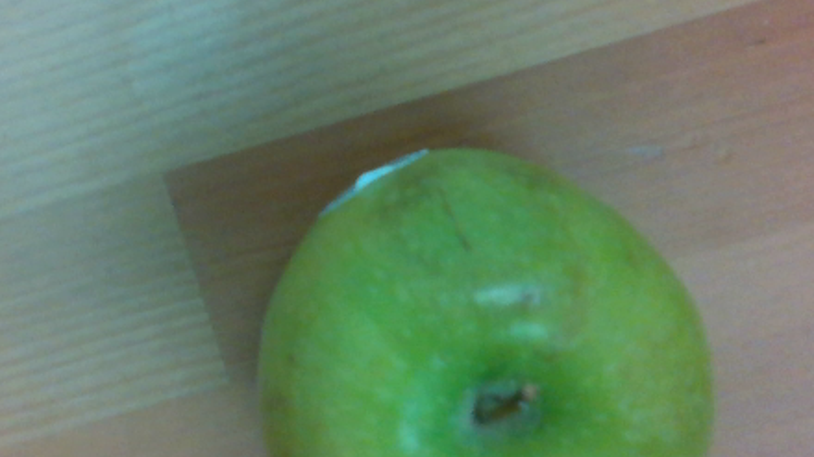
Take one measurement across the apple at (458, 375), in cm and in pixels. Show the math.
Actual size ≈ 6.4 cm
Edges: (258, 375), (711, 375)
Size in pixels = 711 − 258 = 453 px
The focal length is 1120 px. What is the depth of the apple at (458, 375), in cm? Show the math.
Depth = focal length × actual size ÷ size in pixels = 1120 × 6.4 ÷ 453 = 15.8 cm
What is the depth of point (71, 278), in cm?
19.6
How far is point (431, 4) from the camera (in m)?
0.190
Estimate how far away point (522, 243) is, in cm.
15.0
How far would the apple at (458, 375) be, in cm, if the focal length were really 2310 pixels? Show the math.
Depth = focal length × actual size ÷ size in pixels = 2310 × 6.4 ÷ 453 = 32.6 cm
